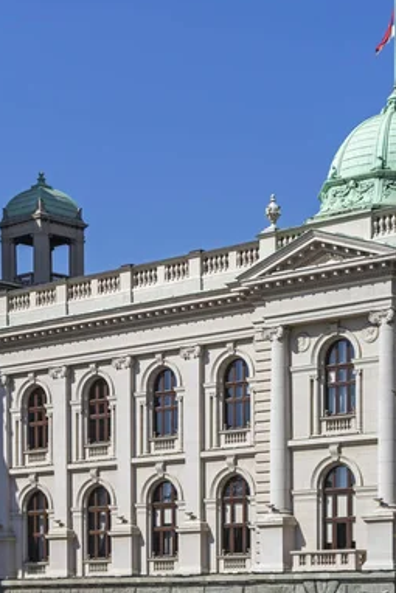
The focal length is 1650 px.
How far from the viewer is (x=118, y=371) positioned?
2819 inches

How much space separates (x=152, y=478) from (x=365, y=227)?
15.5 meters

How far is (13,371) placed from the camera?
249 feet

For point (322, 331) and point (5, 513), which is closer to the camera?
point (322, 331)

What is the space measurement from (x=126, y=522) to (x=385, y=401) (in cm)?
1580

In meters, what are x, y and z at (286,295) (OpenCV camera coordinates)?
(3.41, -0.03, 63.56)

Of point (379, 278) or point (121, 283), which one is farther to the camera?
point (121, 283)

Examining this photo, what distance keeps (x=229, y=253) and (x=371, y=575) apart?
1543cm

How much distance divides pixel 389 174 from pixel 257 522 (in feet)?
49.9

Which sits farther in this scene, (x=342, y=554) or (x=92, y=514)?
(x=92, y=514)

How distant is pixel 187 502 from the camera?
2685 inches

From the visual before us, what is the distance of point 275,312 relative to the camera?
6396 centimetres

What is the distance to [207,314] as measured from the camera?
6806cm

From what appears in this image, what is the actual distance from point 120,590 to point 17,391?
11.3 metres

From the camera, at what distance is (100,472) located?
72.0 metres

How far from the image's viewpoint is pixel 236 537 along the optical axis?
66553 millimetres

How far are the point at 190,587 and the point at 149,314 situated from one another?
1163cm

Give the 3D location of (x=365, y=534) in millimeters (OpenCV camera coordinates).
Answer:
(6105, 8677, 59932)

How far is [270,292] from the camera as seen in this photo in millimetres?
64127

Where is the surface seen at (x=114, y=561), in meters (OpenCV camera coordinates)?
(-3.59, 11.34, 70.54)

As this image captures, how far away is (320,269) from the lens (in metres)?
61.5
